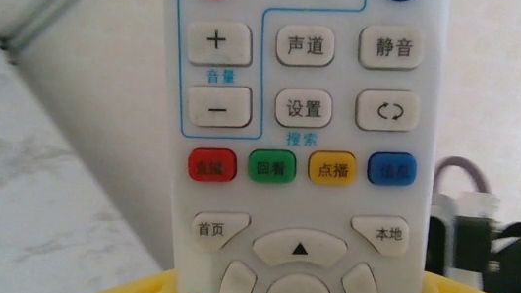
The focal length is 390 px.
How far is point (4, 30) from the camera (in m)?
0.654
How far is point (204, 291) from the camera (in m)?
0.078
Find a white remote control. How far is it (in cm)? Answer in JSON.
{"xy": [306, 41], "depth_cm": 6.9}
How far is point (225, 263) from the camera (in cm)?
7.6
